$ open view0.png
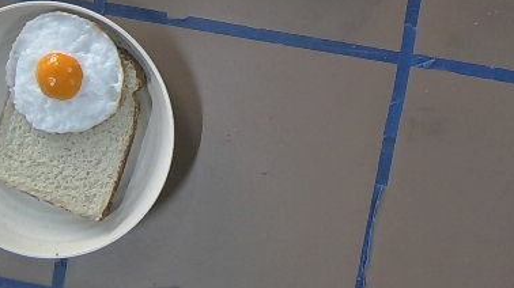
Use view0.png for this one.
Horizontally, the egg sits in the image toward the left.
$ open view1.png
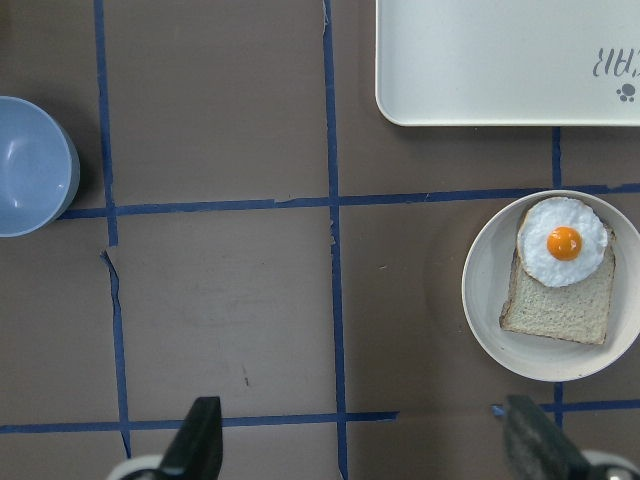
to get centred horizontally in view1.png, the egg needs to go left.
